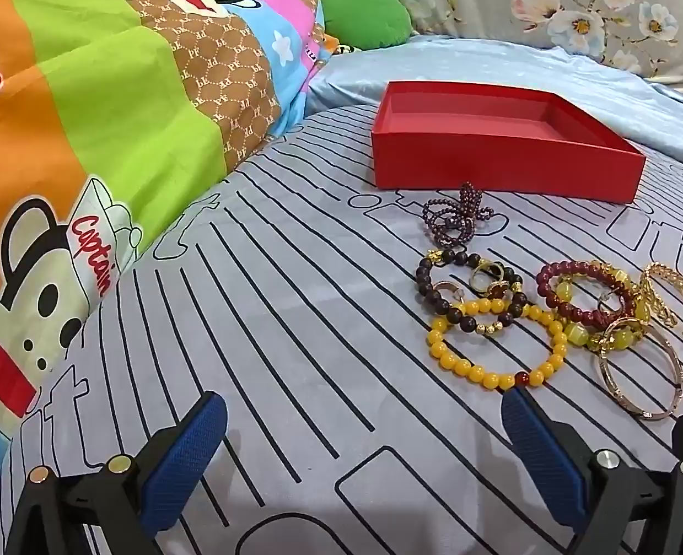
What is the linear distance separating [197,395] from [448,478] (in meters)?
0.12

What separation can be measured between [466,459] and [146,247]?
291 millimetres

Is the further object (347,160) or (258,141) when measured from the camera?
(258,141)

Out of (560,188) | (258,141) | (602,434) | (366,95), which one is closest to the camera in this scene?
(602,434)

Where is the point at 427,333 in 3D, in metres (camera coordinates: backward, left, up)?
(-0.162, -0.042, -0.028)

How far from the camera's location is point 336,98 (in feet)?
1.63

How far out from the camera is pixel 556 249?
0.19m

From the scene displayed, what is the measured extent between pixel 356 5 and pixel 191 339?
3.623 feet

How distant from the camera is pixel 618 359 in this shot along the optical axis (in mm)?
128

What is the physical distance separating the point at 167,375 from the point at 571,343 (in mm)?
214

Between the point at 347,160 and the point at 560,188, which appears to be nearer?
the point at 560,188

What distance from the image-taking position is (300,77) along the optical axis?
48.9 centimetres

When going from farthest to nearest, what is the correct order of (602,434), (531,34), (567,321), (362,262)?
(531,34)
(362,262)
(567,321)
(602,434)

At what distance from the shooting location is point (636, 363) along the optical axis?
0.12 metres

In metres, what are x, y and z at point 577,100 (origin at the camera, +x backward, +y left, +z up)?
(-0.391, -0.371, 0.291)

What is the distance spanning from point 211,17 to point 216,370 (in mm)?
429

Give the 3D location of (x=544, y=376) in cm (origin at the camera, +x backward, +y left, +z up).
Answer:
(-13.0, -9.2, -4.4)

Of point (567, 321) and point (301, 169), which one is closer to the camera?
point (567, 321)

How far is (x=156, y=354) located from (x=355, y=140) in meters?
0.30

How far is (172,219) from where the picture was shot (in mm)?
290

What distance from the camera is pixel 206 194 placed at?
1.027 ft

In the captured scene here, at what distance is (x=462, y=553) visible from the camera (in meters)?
0.09

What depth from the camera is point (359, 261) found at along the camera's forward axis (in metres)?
0.21
